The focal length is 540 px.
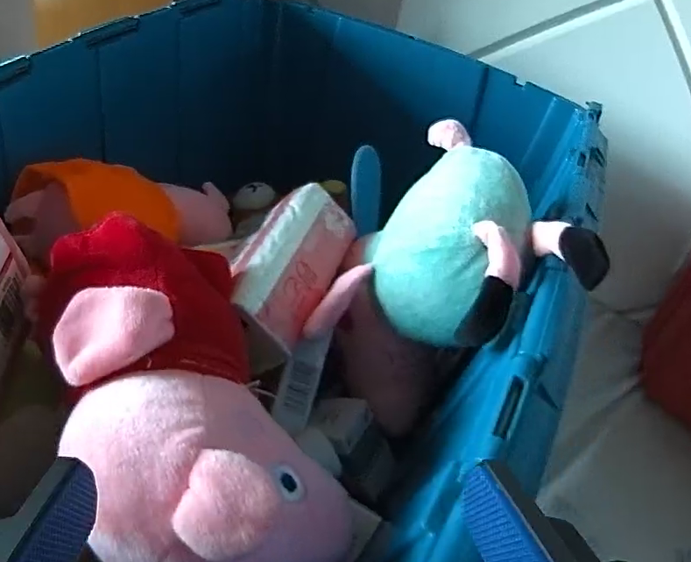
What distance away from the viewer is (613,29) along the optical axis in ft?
1.769

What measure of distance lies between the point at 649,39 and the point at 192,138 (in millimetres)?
543

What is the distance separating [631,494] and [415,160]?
1.444 ft

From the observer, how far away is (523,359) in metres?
0.197

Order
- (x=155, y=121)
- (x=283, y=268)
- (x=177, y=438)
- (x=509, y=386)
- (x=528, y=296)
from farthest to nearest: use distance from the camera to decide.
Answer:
(x=155, y=121) → (x=283, y=268) → (x=528, y=296) → (x=509, y=386) → (x=177, y=438)

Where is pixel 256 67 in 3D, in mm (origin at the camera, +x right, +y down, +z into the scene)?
(-97, -247, 582)

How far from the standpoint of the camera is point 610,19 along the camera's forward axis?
53.4 cm

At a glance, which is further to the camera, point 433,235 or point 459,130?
point 459,130

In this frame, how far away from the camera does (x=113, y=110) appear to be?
1.397 ft

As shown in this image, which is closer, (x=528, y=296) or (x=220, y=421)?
(x=220, y=421)

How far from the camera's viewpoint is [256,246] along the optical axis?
315 mm

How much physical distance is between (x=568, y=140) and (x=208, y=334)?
39.6cm

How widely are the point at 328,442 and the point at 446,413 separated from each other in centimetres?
7.6

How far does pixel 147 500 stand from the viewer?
0.481 feet

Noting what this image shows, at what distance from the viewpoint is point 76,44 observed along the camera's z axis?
363mm

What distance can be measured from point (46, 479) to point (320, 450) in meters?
0.223

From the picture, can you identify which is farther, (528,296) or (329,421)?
(329,421)

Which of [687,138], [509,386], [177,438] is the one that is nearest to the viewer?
[177,438]

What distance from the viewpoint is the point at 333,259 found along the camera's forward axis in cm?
33.6

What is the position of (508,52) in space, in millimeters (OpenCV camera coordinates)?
(210, -287, 617)

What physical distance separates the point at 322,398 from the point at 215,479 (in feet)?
0.654

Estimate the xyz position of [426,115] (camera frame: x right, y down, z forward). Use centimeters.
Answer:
(8.7, -17.2, 54.1)

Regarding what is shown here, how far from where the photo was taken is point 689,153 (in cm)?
57.2
